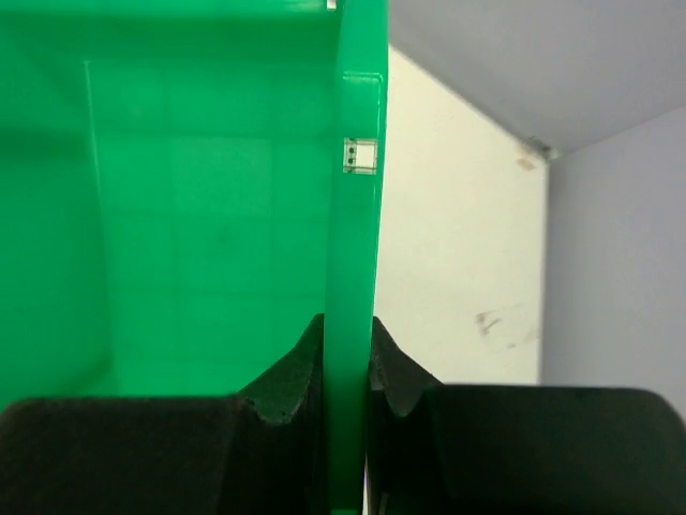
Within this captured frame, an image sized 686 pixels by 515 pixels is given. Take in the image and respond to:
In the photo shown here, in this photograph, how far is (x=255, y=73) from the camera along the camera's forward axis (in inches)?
7.35

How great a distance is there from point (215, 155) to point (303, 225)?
0.05 meters

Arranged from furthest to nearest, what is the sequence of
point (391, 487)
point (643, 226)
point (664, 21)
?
point (664, 21) > point (643, 226) > point (391, 487)

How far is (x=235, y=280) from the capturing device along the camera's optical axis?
20.9 cm

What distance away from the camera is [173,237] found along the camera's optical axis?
20.5 centimetres

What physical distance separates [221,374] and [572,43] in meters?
0.55

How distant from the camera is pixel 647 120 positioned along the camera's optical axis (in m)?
0.46

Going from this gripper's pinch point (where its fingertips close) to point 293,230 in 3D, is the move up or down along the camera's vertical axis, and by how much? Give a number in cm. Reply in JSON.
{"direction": "up", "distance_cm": 3.4}

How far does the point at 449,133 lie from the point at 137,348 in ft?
1.13

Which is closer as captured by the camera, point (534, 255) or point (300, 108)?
point (300, 108)

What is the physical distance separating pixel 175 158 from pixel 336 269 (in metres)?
0.14

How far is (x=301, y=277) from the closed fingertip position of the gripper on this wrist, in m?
0.06

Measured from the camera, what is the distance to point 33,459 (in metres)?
0.03

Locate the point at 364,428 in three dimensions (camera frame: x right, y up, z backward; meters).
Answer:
(0.003, -0.038, -0.097)

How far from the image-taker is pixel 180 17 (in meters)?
0.16

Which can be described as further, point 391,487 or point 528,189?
point 528,189

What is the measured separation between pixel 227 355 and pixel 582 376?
38.2 cm

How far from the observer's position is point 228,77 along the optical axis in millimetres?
187

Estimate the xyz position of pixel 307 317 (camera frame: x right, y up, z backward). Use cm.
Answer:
(-2.2, -2.7, -21.4)

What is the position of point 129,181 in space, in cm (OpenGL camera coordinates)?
(-10.6, 3.9, -19.9)

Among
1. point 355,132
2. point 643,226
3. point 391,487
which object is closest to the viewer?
point 391,487

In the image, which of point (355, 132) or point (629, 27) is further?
point (629, 27)

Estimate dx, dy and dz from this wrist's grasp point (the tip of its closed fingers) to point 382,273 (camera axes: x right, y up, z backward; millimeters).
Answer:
(27, 10, -203)

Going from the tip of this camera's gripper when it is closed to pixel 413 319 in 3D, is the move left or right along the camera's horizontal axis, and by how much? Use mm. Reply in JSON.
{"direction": "right", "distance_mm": 54}

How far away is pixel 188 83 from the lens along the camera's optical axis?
188mm

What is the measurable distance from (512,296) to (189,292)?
0.33 metres

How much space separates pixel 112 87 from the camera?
0.19m
